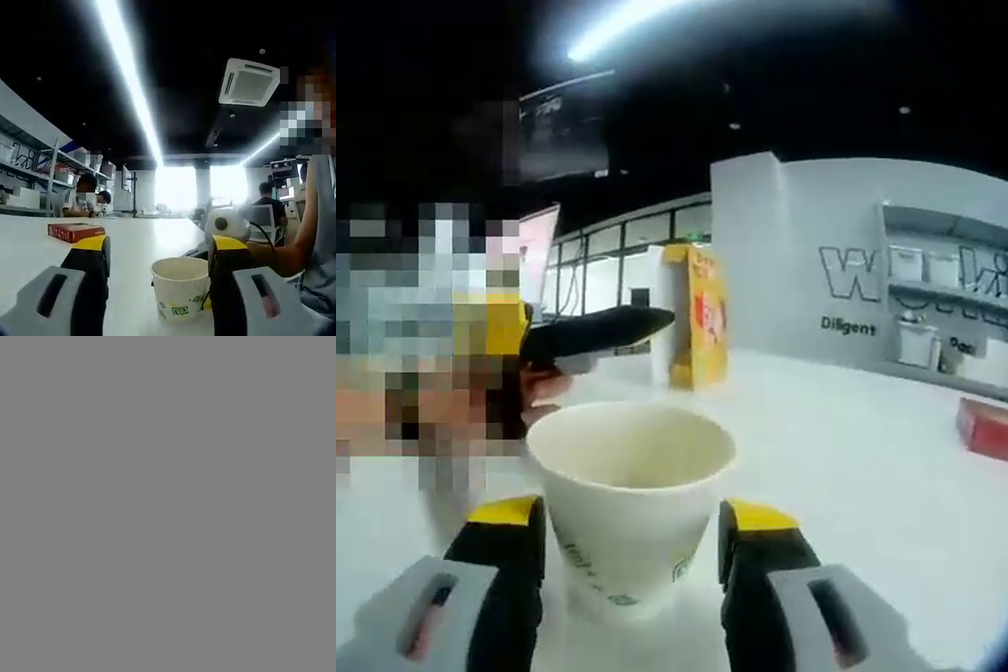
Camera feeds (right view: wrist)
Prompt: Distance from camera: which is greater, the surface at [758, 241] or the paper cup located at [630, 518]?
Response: The surface at [758, 241]

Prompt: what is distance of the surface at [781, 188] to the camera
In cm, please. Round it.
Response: Approximately 244cm

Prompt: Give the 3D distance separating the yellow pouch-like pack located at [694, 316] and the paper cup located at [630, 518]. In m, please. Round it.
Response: Approximately 0.43m

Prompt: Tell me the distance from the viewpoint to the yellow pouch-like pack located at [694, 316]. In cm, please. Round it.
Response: Approximately 48cm

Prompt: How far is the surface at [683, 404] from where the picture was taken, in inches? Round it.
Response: Approximately 15in

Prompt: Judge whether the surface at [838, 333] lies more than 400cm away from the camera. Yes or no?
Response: No

